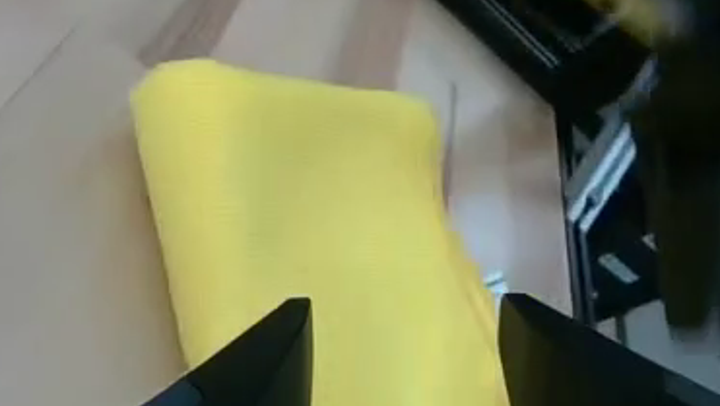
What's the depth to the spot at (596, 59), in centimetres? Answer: 44.8 cm
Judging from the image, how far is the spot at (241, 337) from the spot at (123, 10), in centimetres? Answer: 18.6 cm
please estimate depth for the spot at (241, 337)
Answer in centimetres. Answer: 8.7 cm
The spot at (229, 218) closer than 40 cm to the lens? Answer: yes
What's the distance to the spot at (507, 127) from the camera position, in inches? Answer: 16.0 in
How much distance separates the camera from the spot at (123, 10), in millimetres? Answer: 233 mm
